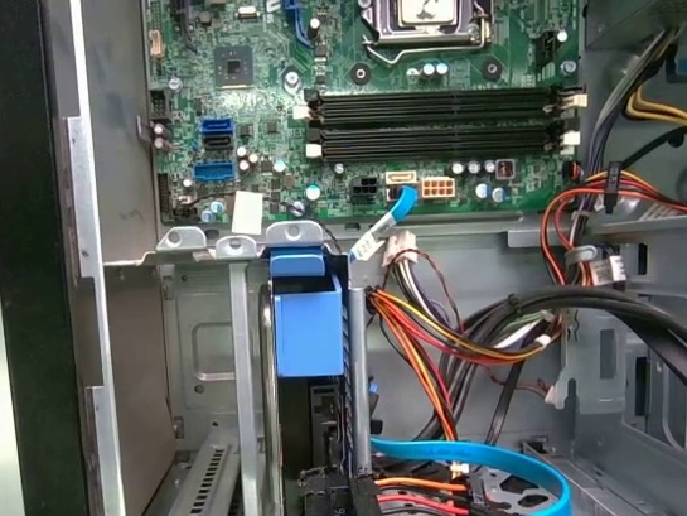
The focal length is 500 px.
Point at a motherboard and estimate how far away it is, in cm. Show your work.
Position in the image: (315, 107)
Opposite edges: (150, 111), (579, 111)
Apparent span = 579 − 150 = 429 px
True span ≈ 24.3 cm
Distance = focal length × true span / apparent span = 500 × 24.3 / 429 = 28.3 cm
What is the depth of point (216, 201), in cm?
29.2
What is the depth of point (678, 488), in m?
0.232
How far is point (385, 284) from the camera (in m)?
0.306
